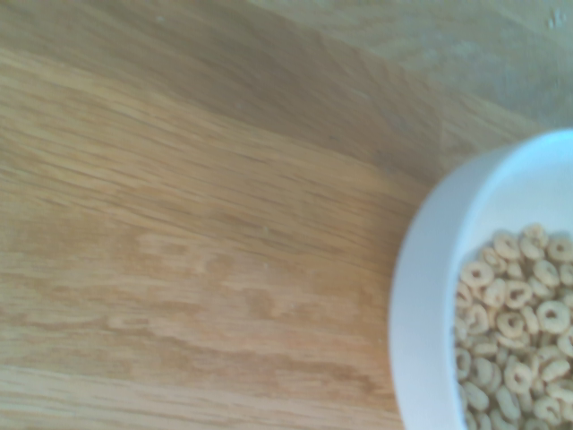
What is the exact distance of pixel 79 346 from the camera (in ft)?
0.565

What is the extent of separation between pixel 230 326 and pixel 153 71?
94 millimetres

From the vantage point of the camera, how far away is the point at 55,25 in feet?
0.596

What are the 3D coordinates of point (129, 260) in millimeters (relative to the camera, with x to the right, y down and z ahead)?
(-53, 16, 181)

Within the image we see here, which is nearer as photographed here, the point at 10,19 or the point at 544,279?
the point at 10,19

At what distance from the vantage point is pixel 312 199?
0.696 ft

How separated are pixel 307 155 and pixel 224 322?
72mm

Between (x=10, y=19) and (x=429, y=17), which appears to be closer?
(x=10, y=19)

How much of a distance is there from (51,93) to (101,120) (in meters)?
0.017

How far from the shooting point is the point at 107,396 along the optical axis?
6.83 inches

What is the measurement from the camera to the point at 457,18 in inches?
9.83

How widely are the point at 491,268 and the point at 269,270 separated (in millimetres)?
101

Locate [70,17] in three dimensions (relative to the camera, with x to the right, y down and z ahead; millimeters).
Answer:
(-73, -65, 184)

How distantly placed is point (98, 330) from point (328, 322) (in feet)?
0.272

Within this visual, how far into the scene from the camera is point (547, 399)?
0.225 metres

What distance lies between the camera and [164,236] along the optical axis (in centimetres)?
18.7

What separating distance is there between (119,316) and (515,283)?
161 millimetres

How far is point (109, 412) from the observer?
0.568 feet

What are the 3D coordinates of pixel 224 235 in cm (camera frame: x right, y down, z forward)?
(-2.3, 0.9, 19.6)

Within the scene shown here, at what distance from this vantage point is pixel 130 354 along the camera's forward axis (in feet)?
0.584
